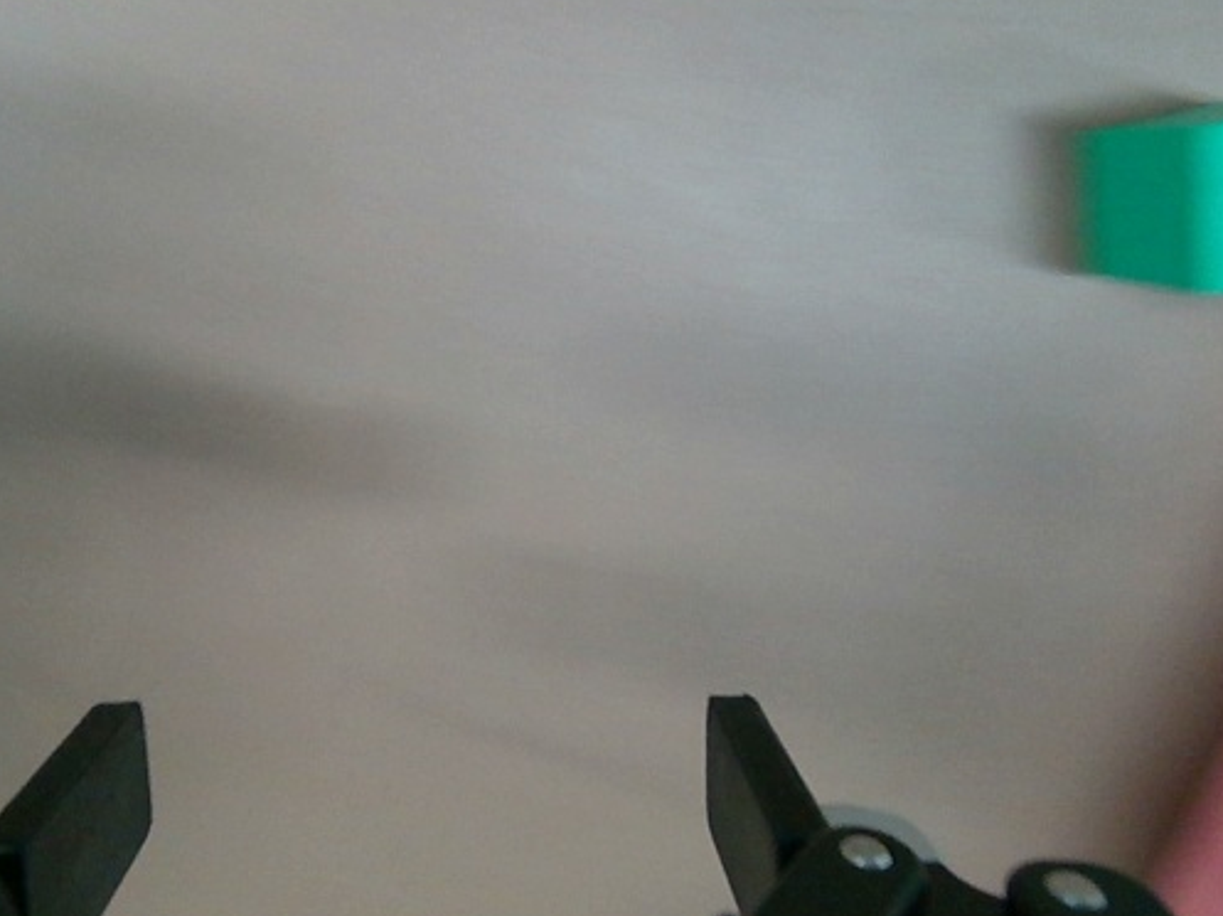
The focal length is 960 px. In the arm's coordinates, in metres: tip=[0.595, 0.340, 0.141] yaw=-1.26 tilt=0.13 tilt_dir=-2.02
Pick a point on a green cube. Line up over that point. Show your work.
Green cube: pixel (1177, 188)
Where the gripper would land: (408, 468)
Offset right in the picture ~ 0.216 m
Offset up in the picture ~ 0.085 m
Picture right, in the arm's axes = (cos(yaw), sin(yaw)) = (cos(-1.26), sin(-1.26)) = (0.306, -0.952)
Picture up, in the arm's axes = (-sin(yaw), cos(yaw)) = (0.952, 0.306)
Move = offset right * picture right + offset up * picture up = 0.216 * (0.306, -0.952) + 0.085 * (0.952, 0.306) = (0.147, -0.180) m
Target = tip + move = (0.595, 0.340) + (0.147, -0.180) = (0.742, 0.160) m
Length of the move = sqrt(0.147**2 + (-0.180)**2) = 0.232 m
Lined up to begin with (within 0.02 m)? 0.232 >= 0.02, so no
